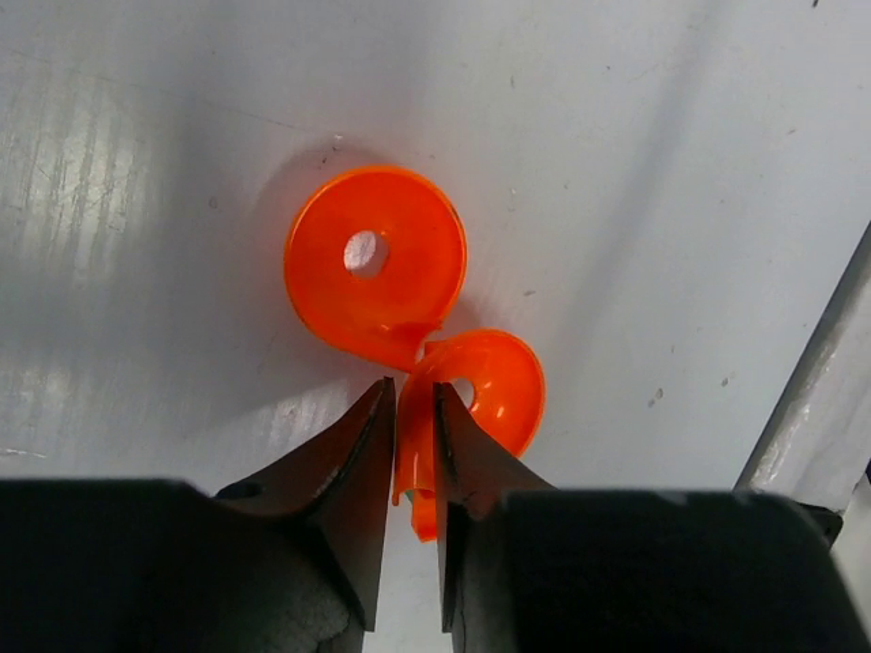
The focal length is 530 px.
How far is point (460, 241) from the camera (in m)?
0.141
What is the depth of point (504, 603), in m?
0.032
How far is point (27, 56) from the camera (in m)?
0.107
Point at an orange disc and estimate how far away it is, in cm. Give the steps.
Location: (379, 319)
Endpoints: (338, 347), (412, 173)
Apparent span = √((412 − 338)² + (347 − 173)²) = 189 px
Real span ≈ 4.8 cm
Depth = focal length × real span ÷ apparent span = 530 × 4.8 ÷ 189 = 13.5 cm
